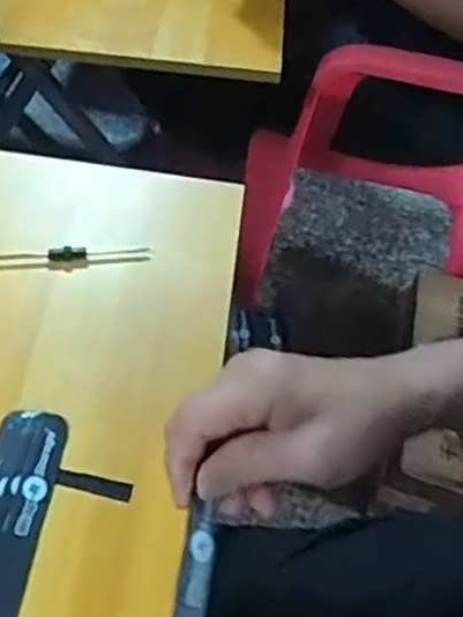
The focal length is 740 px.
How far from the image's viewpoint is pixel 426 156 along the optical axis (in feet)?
2.862

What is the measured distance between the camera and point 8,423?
1.482 ft

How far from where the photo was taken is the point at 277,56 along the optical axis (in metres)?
0.683

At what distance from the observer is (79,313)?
510 mm

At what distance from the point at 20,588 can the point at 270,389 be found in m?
0.172

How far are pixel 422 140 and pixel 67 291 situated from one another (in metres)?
0.498

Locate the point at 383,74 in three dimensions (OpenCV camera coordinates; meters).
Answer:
(0.152, -0.233, 0.724)

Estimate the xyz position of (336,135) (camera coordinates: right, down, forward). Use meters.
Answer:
(0.123, -0.203, 0.862)

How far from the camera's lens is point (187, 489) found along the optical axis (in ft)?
1.209

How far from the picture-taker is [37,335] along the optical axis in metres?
0.498

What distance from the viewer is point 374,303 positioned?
121.4 centimetres

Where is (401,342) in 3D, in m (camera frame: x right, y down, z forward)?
(0.256, 0.043, 1.203)

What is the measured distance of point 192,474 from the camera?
369mm

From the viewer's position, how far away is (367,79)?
724mm
